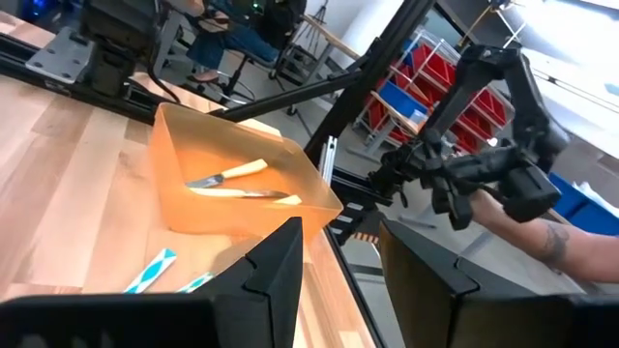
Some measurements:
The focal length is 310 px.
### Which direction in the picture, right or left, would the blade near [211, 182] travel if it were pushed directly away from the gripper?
left

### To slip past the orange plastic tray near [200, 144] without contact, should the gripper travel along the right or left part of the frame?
right

